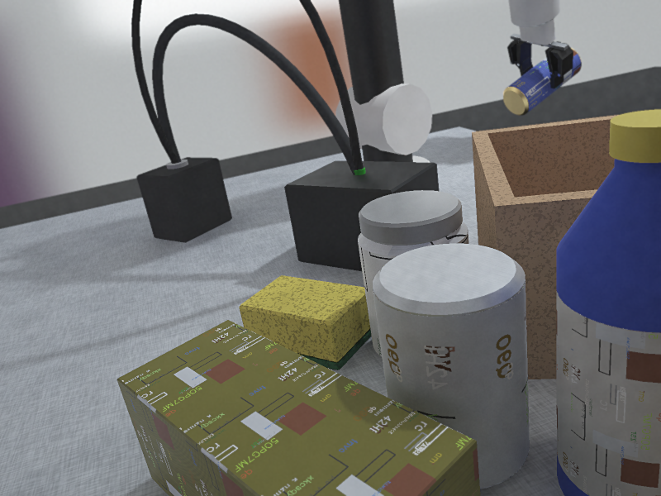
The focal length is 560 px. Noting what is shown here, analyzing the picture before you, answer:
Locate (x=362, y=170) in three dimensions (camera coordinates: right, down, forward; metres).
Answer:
(0.031, -0.076, 0.555)

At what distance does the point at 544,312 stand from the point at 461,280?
0.106 m

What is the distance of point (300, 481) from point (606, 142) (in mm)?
399

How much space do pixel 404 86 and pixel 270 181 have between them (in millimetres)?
316

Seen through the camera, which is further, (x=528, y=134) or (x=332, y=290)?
(x=528, y=134)

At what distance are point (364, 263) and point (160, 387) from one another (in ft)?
0.507

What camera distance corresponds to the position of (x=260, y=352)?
307 mm

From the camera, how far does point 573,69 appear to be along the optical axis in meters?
0.922

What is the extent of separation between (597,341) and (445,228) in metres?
0.142

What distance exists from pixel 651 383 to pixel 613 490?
61 mm

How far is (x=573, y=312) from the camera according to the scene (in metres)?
0.232

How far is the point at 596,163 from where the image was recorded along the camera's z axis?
0.484 meters

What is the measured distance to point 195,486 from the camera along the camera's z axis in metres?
0.271

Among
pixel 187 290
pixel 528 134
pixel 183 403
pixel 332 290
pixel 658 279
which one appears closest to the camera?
pixel 658 279

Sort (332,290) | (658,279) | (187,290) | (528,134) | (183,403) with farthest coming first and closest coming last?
(187,290) → (528,134) → (332,290) → (183,403) → (658,279)

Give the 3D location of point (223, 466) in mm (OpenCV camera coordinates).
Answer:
(-44, 89, 231)

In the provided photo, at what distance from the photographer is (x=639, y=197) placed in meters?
0.210

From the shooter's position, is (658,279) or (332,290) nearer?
(658,279)

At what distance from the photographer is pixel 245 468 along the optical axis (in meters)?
0.228

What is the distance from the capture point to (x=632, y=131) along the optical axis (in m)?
0.205

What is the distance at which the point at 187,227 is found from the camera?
2.329 ft

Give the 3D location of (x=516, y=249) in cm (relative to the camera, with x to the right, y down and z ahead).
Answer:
(10.9, 0.1, 33.0)
